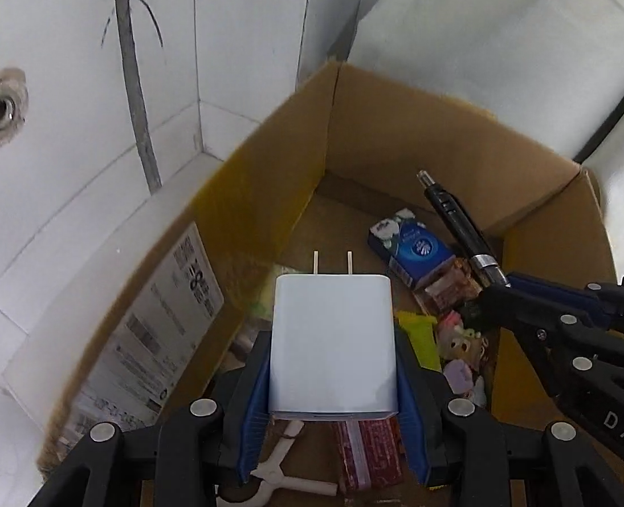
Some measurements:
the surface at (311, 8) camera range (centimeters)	25.3
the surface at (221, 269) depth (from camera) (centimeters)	21.8
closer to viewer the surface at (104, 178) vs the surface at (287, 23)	surface at (287, 23)
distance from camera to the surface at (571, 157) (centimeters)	27.3
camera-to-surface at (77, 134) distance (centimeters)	25.4
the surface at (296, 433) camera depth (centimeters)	23.6
